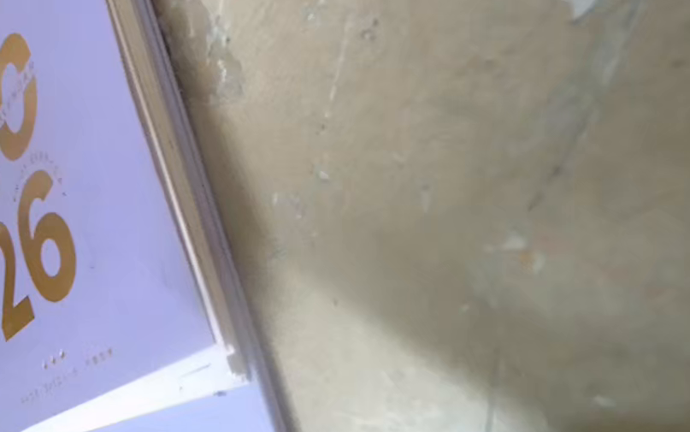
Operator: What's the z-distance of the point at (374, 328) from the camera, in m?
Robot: Approximately 0.115 m.
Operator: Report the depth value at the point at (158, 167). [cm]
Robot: About 13.0 cm.
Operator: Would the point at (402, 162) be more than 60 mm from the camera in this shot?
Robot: yes
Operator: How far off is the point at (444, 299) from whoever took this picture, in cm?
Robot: 10.6 cm or so.
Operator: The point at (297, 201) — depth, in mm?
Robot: Close to 123 mm.
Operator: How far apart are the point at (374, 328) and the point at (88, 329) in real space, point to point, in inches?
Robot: It's about 3.4 in.
